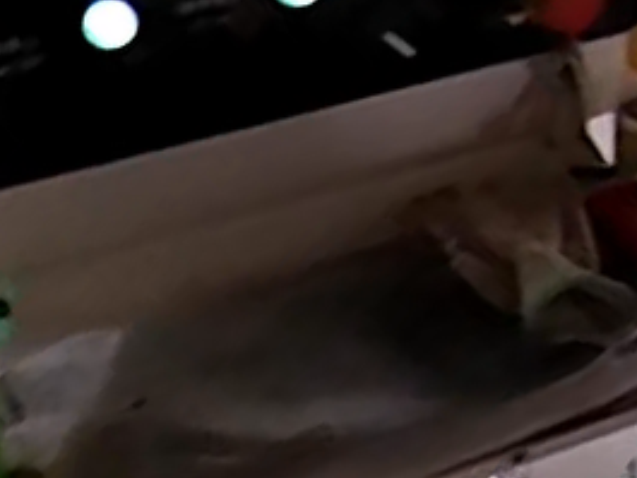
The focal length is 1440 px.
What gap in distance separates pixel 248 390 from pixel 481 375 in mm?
124

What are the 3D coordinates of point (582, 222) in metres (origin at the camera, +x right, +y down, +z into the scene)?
(0.147, -0.009, 0.792)

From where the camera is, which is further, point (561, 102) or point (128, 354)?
point (561, 102)

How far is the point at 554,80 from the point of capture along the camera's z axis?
0.90 meters

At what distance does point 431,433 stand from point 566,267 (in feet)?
0.41

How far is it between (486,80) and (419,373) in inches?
9.17

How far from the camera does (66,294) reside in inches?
37.96

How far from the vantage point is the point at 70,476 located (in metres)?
0.62

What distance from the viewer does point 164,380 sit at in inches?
26.14

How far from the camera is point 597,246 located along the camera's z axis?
782 millimetres

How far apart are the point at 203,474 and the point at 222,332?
7.4 centimetres

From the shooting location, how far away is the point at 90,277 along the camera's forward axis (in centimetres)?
96.0

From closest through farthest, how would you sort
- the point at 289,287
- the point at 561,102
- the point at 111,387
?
the point at 111,387 < the point at 289,287 < the point at 561,102

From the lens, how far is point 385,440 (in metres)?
0.68

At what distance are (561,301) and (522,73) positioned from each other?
196mm

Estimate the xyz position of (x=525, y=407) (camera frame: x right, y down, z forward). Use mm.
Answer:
(103, 83, 713)

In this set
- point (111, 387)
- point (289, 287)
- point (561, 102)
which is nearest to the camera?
point (111, 387)

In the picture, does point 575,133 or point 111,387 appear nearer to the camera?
point 111,387

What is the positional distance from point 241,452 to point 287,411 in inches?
1.12

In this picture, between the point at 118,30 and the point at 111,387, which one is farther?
the point at 118,30

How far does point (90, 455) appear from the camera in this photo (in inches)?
24.39

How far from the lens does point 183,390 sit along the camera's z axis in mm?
663

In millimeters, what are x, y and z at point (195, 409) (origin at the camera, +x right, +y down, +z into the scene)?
(-56, 78, 659)
